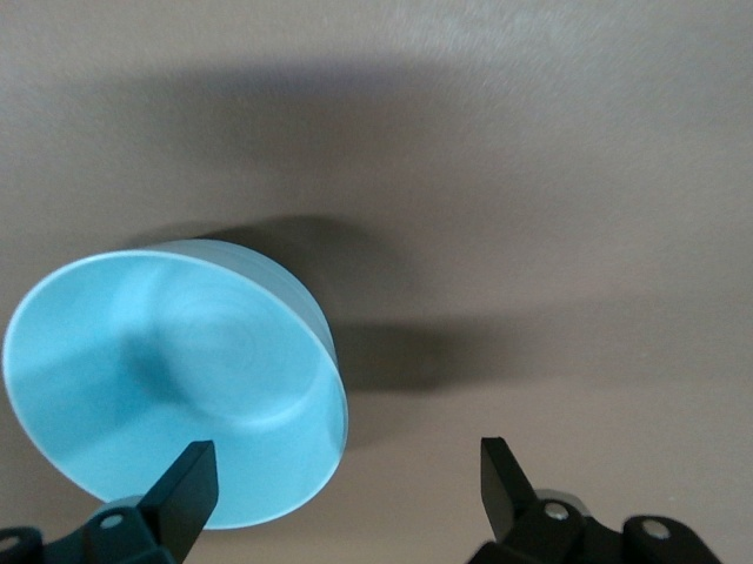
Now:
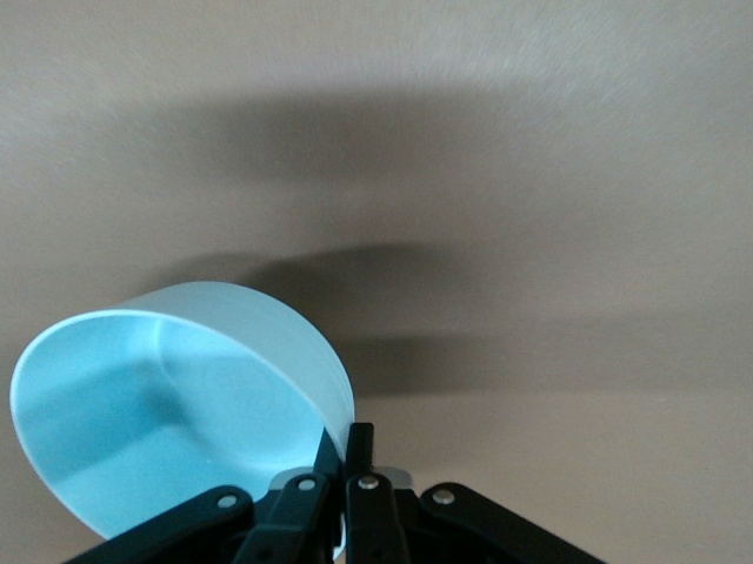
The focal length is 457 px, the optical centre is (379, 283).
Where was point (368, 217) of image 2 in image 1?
[343, 160]
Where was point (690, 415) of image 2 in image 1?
[672, 369]
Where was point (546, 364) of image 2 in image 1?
[530, 320]
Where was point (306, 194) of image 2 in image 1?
[273, 133]
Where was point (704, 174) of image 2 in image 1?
[699, 113]
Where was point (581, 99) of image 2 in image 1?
[575, 26]
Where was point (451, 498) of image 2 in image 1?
on the gripper
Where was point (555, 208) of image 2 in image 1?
[544, 150]
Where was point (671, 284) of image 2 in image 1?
[660, 233]
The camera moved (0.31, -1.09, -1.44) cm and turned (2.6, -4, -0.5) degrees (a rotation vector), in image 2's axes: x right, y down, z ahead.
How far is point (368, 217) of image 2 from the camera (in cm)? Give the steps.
Match in image 1: (343, 160)
Lens distortion: small
Without the rotation = (343, 160) rotated by (-2.6, 4, 0.5) degrees = (376, 182)
Disparity in y = 182 - 217 = -35 px
Pixels from centre = 182 - 283 = -101 px
Depth = (focal length · move down - pixels from centre · move ahead) / disparity = (457 · (-1.09) - (-101) · (-1.44)) / (-35) = (-498.13 - 145.44) / (-35) = -643.57 / (-35) = 18.4 cm
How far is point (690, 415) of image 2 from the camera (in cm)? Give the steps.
Match in image 1: (672, 369)
Lens distortion: small
Without the rotation = (672, 369) rotated by (-2.6, 4, 0.5) degrees = (722, 398)
Disparity in x = 722 - 690 = 32 px
Pixels from centre = 722 - 379 = 343 px
Depth = (focal length · move right - pixels from centre · move ahead) / disparity = (457 · 0.31 - 343 · (-1.44)) / 32 = (141.67 - (-493.92)) / 32 = 635.59 / 32 = 19.9 cm
